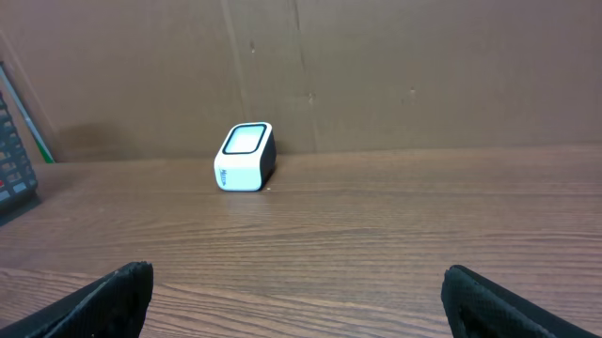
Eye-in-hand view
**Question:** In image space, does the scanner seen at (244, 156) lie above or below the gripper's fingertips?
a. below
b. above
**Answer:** b. above

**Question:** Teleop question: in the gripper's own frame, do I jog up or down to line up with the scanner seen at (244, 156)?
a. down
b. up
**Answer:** a. down

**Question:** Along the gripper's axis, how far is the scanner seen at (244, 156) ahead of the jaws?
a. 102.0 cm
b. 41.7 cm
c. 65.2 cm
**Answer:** b. 41.7 cm

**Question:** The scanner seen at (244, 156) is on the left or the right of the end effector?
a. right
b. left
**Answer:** b. left

